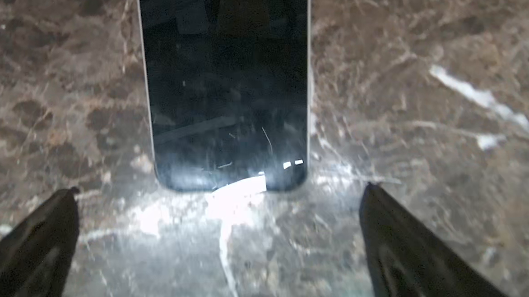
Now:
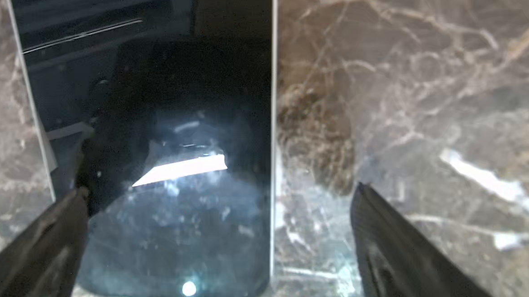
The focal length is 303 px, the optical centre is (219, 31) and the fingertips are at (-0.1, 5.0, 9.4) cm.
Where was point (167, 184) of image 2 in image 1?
[233, 90]
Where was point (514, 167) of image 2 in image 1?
[486, 79]
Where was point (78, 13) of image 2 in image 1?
out of view
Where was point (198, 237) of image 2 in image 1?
[254, 134]
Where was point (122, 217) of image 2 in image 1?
[198, 119]
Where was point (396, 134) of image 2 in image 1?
[396, 55]
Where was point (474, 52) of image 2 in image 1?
out of view
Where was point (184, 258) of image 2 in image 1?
[243, 152]
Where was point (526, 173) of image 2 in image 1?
[495, 84]
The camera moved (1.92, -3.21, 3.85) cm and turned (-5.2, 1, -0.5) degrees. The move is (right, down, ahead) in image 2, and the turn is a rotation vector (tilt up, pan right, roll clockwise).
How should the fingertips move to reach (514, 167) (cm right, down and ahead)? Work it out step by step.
In image 1: (486, 79)
Lens distortion: small
Corrected for the turn = (486, 79) rotated by (5.2, -1, 0.5) degrees = (474, 53)
Shift in y = 53 - 167 = -114 px
Pixels from centre = 53 - 31 = 22 px
Depth = (focal length * move down - pixels from centre * move ahead) / shift = (303 * (-3.21) - 22 * 3.85) / (-114) = (-972.63 - 84.7) / (-114) = -1057.33 / (-114) = 9.3 cm
Right of the camera ~ 9.1 cm
Down from the camera ~ 4.0 cm
Offset = (right, down, depth) - fingertips = (9.1, 4.0, 9.3) - (-0.1, 5.0, 9.4) = (9.2, -1.0, -0.1) cm
Between the fingers? no
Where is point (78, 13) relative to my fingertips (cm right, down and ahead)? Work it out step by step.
In image 1: out of view, so can't triangulate
Estimated depth ~ 8.7 cm
Right of the camera = (x - centre x) * depth / focal length = (78 - 219) * 8.7 / 303 = -4.0 cm
Down from the camera = (y - centre y) * depth / focal length = (13 - 31) * 8.7 / 303 = -0.5 cm
Offset = (right, down, depth) - fingertips = (-4.0, -0.5, 8.7) - (-0.1, 5.0, 9.4) = (-3.9, -5.5, -0.7) cm
Between the fingers? no
